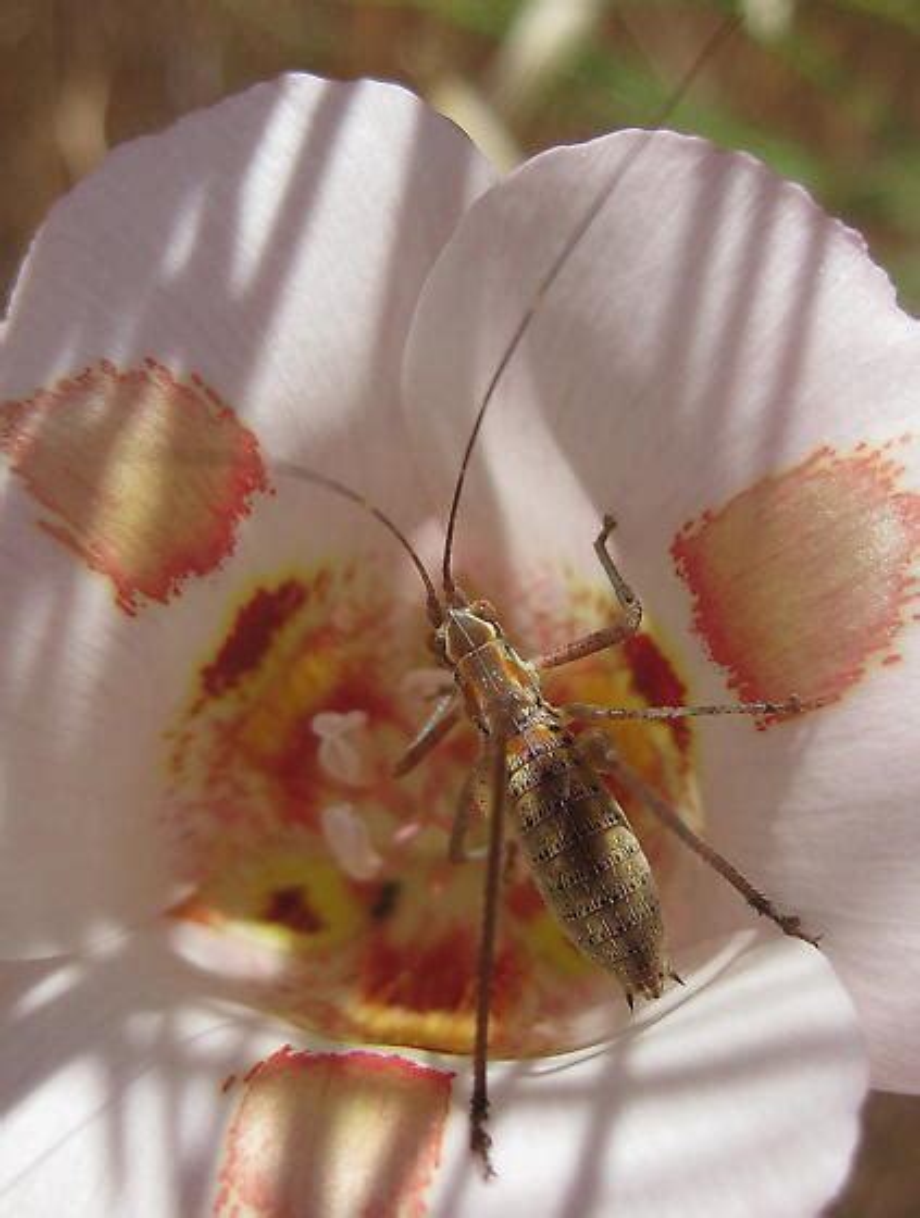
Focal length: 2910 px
Give me the range from the camera to the insect.
1) 24 centimetres
2) 16 centimetres
3) 10 centimetres
2) 16 centimetres
Say how far the point at (342,590) is from the insect at (553,762).
2 centimetres
If I'm looking through this camera, how far away is the point at (342,590)?
1) 17 centimetres
2) 25 centimetres
3) 7 centimetres
4) 11 centimetres
1) 17 centimetres
If you measured straight from the point at (431,188) to the point at (825,851) with a ruler, what would you get?
1) 2 centimetres
2) 18 centimetres
3) 4 centimetres
4) 8 centimetres
3) 4 centimetres
